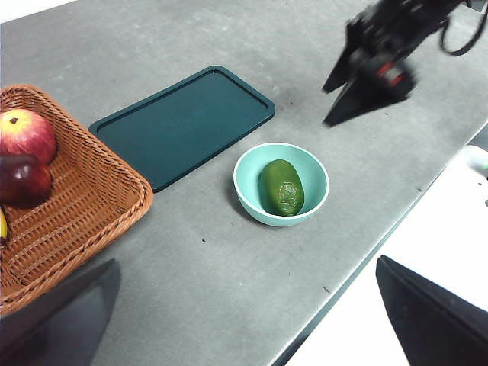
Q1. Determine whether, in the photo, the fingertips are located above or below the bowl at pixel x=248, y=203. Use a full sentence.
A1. In the photo, the fingertips are below the bowl at pixel x=248, y=203.

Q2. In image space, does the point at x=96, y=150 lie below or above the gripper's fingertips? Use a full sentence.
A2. The point at x=96, y=150 appears above the gripper's fingertips in the camera image.

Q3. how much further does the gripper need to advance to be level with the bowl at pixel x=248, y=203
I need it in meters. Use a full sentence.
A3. In the gripper's forward direction, the gap from the tips to the bowl at pixel x=248, y=203 measures 0.284m.

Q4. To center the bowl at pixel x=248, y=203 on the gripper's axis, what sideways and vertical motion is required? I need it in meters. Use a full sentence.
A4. In the gripper's frame, pointing the fingers straight at the bowl at pixel x=248, y=203 calls for a shift of 0.002m left and 0.100m down.

